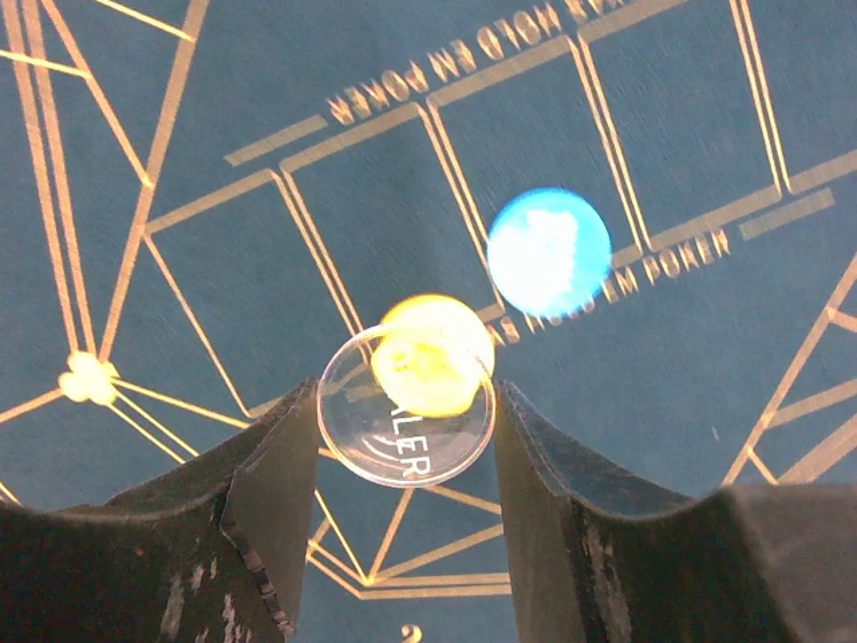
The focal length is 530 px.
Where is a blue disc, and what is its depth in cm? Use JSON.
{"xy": [549, 240], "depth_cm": 21.7}
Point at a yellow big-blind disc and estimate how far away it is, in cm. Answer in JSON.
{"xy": [433, 371], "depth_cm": 13.4}
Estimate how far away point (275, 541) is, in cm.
9.2
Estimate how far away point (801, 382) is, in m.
0.24
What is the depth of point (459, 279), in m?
0.22
